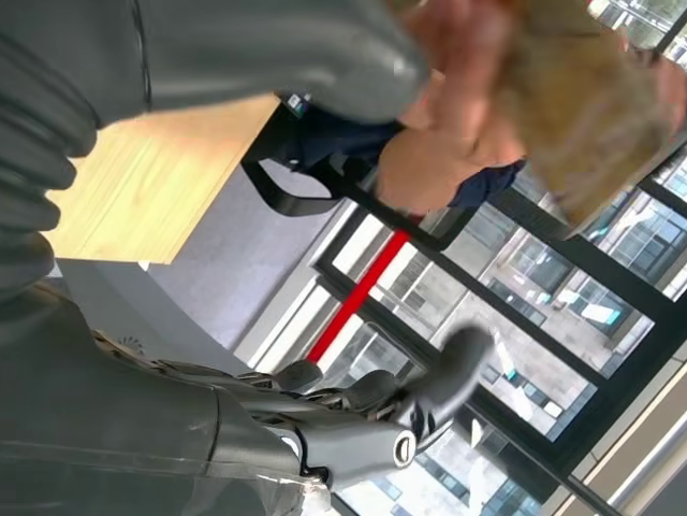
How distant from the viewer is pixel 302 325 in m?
4.361

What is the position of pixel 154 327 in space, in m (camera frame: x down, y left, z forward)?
(0.211, 0.574, 1.484)

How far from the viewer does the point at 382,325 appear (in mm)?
3604

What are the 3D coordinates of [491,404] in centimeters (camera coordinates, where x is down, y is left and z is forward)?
(113.0, -114.2, 363.4)

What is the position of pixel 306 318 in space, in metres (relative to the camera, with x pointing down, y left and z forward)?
(0.548, 0.328, 4.361)

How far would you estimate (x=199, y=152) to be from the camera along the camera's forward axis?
65.3cm

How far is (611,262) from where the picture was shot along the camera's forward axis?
135.40 inches

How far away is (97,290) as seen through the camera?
1.555m

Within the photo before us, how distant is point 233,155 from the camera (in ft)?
2.374

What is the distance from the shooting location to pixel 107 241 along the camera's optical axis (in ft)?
2.026

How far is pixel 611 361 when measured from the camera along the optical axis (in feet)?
11.189

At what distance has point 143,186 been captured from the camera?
1.984ft
